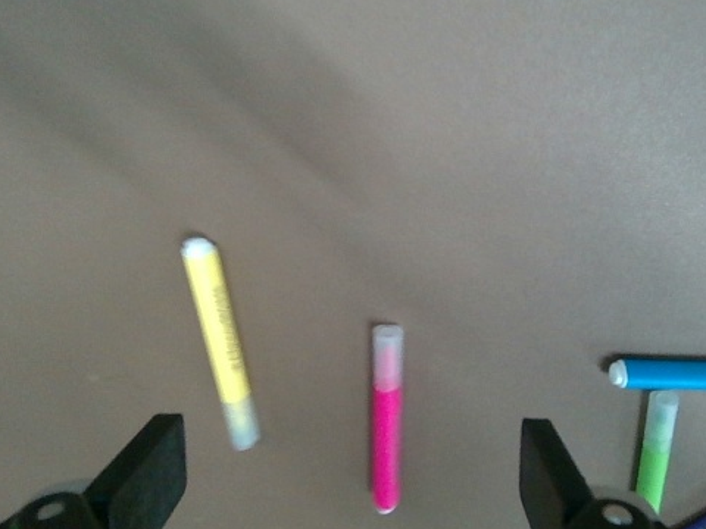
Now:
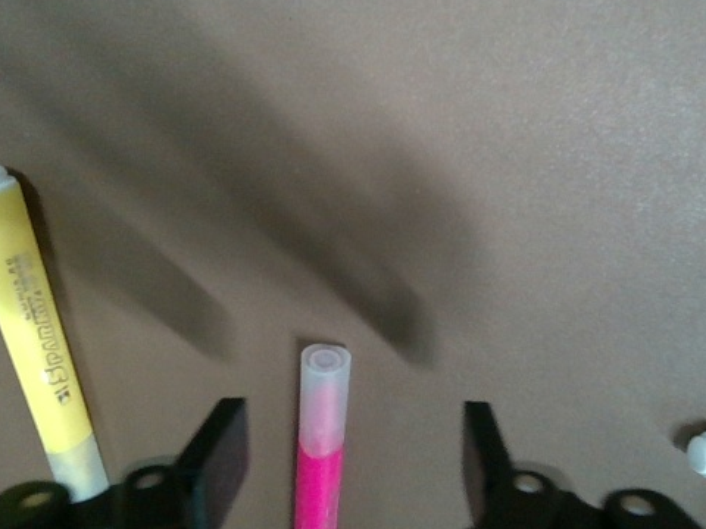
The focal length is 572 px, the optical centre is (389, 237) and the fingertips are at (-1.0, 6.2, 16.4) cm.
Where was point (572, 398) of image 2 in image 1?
[536, 346]
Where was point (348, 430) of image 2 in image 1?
[404, 375]
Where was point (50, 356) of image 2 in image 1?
[230, 344]
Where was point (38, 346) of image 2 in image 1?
[224, 337]
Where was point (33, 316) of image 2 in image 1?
[222, 321]
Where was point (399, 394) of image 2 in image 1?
[433, 352]
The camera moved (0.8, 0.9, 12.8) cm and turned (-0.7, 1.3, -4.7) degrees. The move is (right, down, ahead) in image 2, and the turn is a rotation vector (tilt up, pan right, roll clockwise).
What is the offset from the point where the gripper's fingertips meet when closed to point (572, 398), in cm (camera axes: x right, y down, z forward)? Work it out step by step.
In image 1: (536, 346)
Lens distortion: small
With the camera's turn undone = (536, 346) rotated by (0.7, -1.3, 4.7) degrees = (513, 349)
Parallax in x = 513 − 572 = -59 px
Pixels from centre = 513 − 389 = 124 px
Depth = (focal length × move right − pixels from centre × move ahead) ÷ parallax = (572 × 0.8 − 124 × 12.8) ÷ (-59) = (457.6 − 1587.2) ÷ (-59) = -1129.6 ÷ (-59) = 19.1 cm
Right of the camera = (x − centre x) × depth ÷ focal length = (572 − 389) × 19.1 ÷ 572 = 6.1 cm
Down from the camera = (y − centre y) × depth ÷ focal length = (398 − 237) × 19.1 ÷ 572 = 5.4 cm
From the fingertips = (right, down, depth) − fingertips = (6.1, 5.4, 19.1) − (-1.0, 6.2, 16.4) = (7.1, -0.8, 2.7) cm
Between the fingers? no
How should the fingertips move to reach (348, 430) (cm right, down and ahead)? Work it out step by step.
In image 1: (404, 375)
Lens distortion: small
With the camera's turn undone = (404, 375) rotated by (0.7, -1.3, 4.7) degrees = (380, 368)
Parallax in y = 368 − 430 = -62 px
Pixels from centre = 368 − 237 = 131 px
Depth = (focal length × move down − pixels from centre × move ahead) ÷ parallax = (572 × 0.9 − 131 × 12.8) ÷ (-62) = (514.8 − 1676.8) ÷ (-62) = -1162 ÷ (-62) = 18.7 cm
Right of the camera = (x − centre x) × depth ÷ focal length = (348 − 389) × 18.7 ÷ 572 = -1.3 cm
Down from the camera = (y − centre y) × depth ÷ focal length = (430 − 237) × 18.7 ÷ 572 = 6.3 cm
From the fingertips = (right, down, depth) − fingertips = (-1.3, 6.3, 18.7) − (-1.0, 6.2, 16.4) = (-0.3, 0.1, 2.3) cm
Between the fingers? no
